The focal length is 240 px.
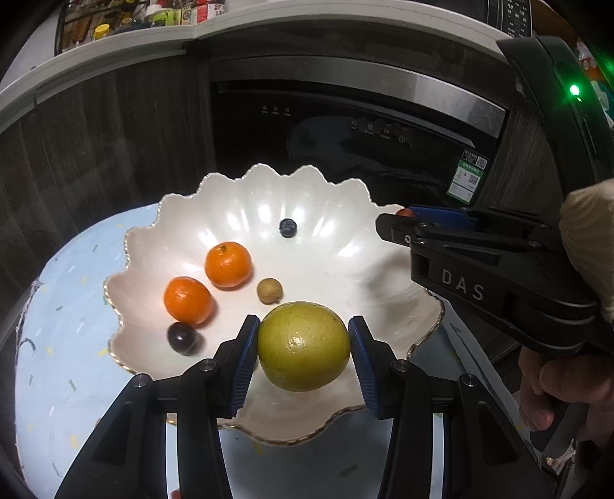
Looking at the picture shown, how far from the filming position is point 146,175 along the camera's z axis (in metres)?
0.43

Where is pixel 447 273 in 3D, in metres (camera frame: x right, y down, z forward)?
(0.053, 0.004, 0.074)

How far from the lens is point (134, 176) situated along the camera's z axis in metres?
0.41

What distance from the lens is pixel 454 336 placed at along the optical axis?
0.632 feet

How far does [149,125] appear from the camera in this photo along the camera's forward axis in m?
0.37

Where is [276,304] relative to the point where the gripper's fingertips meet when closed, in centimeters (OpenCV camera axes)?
(-2.3, 0.5, 8.3)

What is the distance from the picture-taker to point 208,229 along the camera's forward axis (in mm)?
258

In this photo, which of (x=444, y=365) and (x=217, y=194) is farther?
(x=217, y=194)

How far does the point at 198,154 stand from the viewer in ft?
1.77

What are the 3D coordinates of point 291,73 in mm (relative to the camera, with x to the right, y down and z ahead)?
(-19, -330, 316)

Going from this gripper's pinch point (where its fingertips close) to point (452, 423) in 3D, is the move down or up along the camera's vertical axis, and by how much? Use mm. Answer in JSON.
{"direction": "down", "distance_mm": 17}

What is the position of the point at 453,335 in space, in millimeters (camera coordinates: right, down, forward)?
(153, 74, 194)

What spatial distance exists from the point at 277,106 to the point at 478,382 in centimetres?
47.8

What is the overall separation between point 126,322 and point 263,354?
12.6cm

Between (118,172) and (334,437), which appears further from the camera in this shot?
(118,172)

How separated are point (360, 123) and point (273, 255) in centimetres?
26.0

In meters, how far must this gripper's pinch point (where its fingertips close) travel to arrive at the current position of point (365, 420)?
0.10

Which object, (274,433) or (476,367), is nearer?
(274,433)

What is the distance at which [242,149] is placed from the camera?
1.616 feet

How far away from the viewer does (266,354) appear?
9.2cm

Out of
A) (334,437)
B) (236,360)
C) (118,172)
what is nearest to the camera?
(236,360)

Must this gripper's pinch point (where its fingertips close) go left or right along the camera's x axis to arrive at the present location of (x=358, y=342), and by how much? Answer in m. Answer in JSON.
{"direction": "right", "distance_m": 0.024}

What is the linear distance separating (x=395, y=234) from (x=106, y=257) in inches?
13.61

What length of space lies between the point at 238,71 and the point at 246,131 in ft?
0.47

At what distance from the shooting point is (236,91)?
0.39 m

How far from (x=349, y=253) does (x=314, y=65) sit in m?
0.32

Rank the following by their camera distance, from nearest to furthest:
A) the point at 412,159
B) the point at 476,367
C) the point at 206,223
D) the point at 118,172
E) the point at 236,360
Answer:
the point at 236,360 < the point at 476,367 < the point at 206,223 < the point at 412,159 < the point at 118,172
